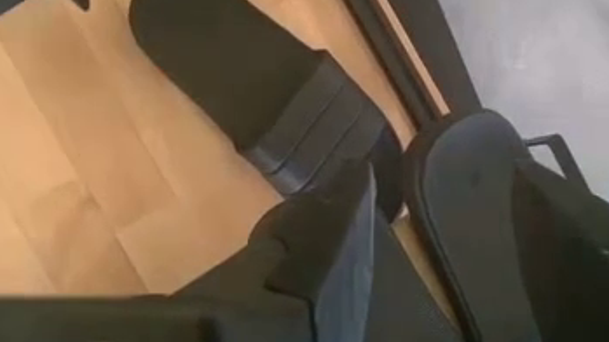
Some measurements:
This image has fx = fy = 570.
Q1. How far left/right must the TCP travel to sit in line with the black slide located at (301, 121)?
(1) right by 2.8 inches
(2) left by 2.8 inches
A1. 2

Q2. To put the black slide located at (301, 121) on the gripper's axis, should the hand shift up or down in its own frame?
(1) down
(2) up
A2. 1

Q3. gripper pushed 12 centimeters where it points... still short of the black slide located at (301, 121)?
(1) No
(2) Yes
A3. 2

